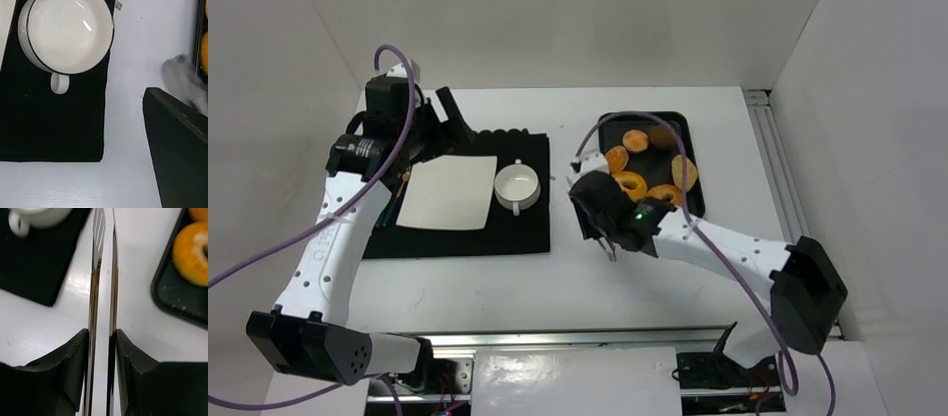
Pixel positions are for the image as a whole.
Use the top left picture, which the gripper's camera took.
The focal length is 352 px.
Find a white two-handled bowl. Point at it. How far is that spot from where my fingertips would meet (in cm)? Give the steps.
Where the fingertips would meet: pixel (50, 91), depth ≈ 14.9 cm
White two-handled bowl: pixel (66, 27), depth ≈ 42.7 cm
Ahead = object depth − fingertip depth = 42.7 − 14.9 = 27.8 cm
Right of the fingertips ≈ 0.9 cm
Down from the fingertips ≈ -4.7 cm
Straight-line distance = √(ahead² + right² + down²) = √(27.8² + 0.9² + (-4.7)²) = 28.2 cm
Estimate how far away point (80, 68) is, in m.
0.403
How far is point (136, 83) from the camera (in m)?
0.489
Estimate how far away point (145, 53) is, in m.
0.494
